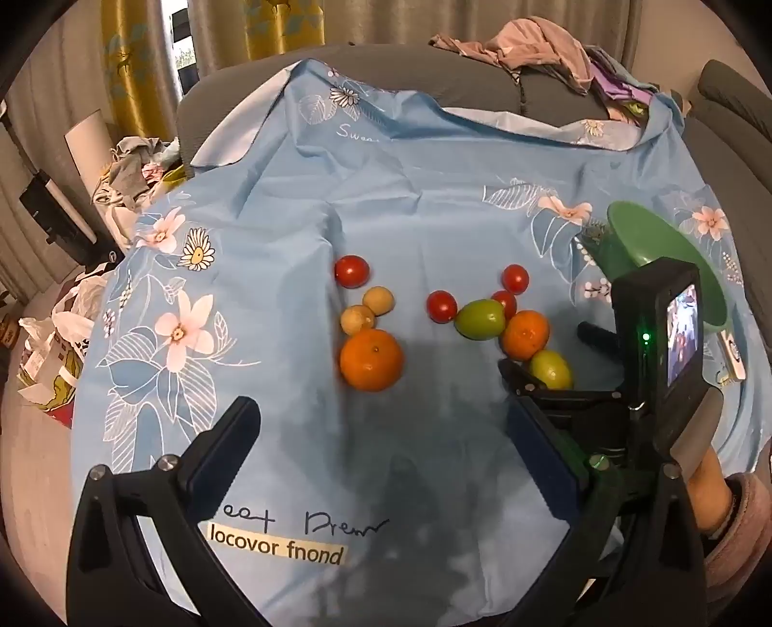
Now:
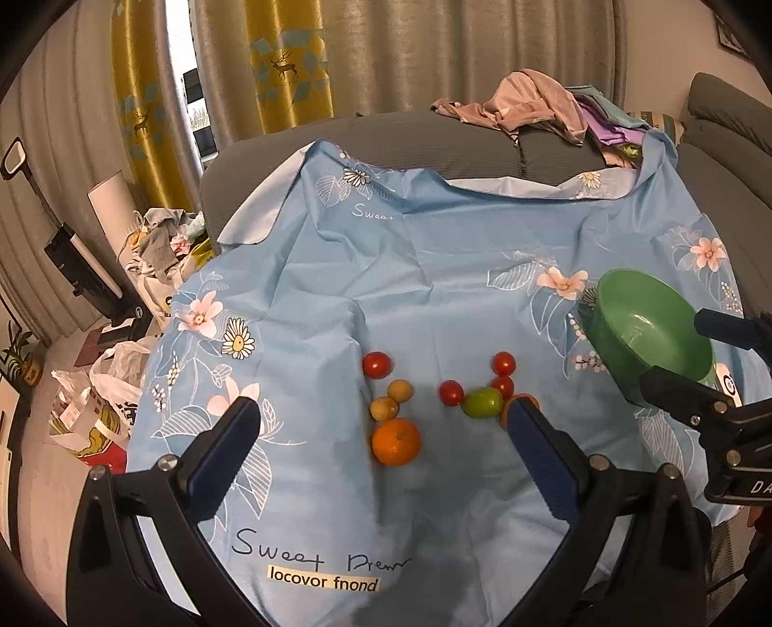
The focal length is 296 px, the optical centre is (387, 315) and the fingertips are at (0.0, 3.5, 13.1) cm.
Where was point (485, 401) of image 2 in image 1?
[483, 315]
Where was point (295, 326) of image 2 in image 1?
[260, 231]
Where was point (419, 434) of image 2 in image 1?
[401, 350]
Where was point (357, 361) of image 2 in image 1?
[328, 266]
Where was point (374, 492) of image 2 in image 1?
[340, 425]
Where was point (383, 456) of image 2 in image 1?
[353, 375]
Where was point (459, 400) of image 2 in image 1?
[450, 314]
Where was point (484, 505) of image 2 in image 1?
[486, 447]
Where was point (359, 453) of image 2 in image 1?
[323, 374]
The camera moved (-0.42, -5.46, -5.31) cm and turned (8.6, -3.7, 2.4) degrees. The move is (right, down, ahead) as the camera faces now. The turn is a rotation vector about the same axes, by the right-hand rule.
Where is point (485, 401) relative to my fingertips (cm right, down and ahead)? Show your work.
Match in image 1: (483, 315)
Lens distortion: too large to triangulate
Depth by eye ≈ 26.8 cm
Right of the camera ≈ 9.5 cm
Down from the camera ≈ 8.4 cm
Offset = (right, down, depth) - fingertips = (9.5, 8.4, 26.8) - (0.0, 3.5, 13.1) = (9.5, 4.9, 13.7) cm
Would closing now pinch that exact spot? no
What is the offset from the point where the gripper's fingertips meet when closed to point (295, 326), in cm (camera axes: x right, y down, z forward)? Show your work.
Match in image 1: (260, 231)
Lens distortion: too large to triangulate
Depth by eye ≈ 36.8 cm
Right of the camera ≈ -11.8 cm
Down from the camera ≈ 1.4 cm
Offset = (right, down, depth) - fingertips = (-11.8, 1.4, 36.8) - (0.0, 3.5, 13.1) = (-11.8, -2.1, 23.7) cm
Would closing now pinch that exact spot? no
